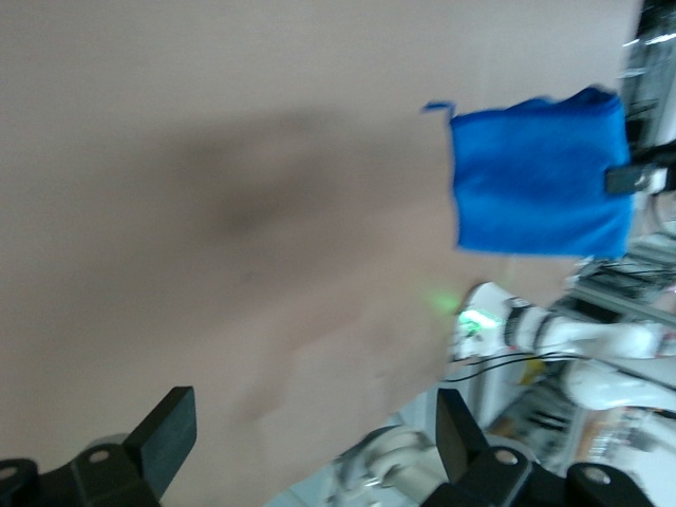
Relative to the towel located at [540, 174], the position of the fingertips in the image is lower.
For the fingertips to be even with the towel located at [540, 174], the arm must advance 9.3 inches.
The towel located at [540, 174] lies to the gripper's right.
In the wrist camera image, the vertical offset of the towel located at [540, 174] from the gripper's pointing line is 4.8 inches up.
